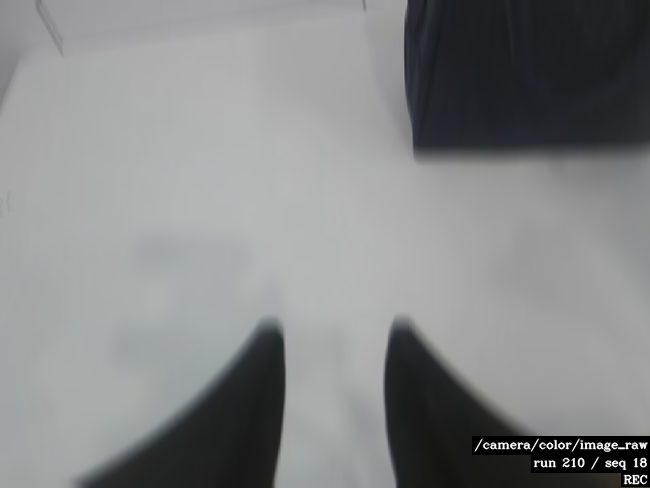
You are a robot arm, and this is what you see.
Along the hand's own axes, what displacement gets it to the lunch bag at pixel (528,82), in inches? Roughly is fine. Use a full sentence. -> My fingers reach the lunch bag at pixel (528,82) once I move 5 inches to the right, 2 inches up and 9 inches forward.
